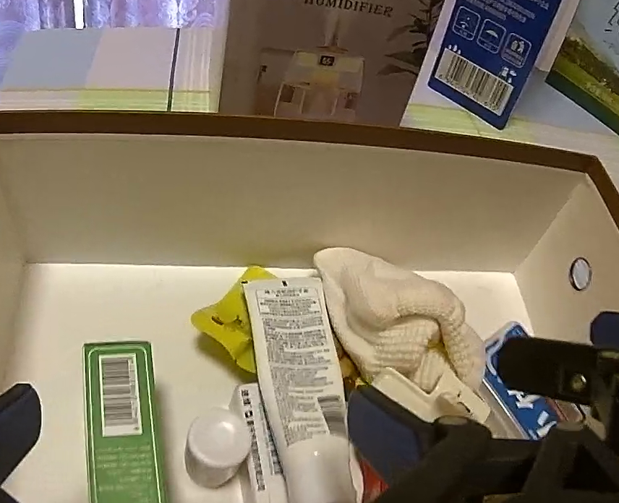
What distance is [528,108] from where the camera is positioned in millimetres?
518

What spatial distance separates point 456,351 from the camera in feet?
0.827

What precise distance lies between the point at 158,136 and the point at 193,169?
0.025 meters

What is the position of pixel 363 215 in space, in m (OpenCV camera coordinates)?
(0.029, -0.019, 0.286)

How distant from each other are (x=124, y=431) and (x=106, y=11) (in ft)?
4.182

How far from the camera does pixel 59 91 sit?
1.259 ft

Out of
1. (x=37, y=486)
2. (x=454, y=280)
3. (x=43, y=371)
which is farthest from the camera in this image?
(x=454, y=280)

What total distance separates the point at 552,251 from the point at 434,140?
0.123 m

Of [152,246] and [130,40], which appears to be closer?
[152,246]

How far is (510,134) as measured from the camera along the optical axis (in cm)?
47.7

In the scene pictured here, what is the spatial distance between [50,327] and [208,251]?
0.095 metres

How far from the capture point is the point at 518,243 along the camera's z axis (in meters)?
0.328

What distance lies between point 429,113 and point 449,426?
415 millimetres

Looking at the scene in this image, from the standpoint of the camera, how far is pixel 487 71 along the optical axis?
450 millimetres

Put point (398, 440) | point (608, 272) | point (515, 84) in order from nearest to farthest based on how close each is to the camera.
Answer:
point (398, 440) < point (608, 272) < point (515, 84)

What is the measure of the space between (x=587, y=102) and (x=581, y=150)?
98 mm

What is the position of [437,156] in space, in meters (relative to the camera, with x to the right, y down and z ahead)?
(0.065, -0.046, 0.260)

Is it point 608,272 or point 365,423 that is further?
point 608,272

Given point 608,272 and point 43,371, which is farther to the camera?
point 608,272

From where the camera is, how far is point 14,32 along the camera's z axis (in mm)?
1131

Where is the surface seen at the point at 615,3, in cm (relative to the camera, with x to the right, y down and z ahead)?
(33.7, -25.3, 46.1)

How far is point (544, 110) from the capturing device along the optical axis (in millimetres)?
526

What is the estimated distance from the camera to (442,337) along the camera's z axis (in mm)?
256
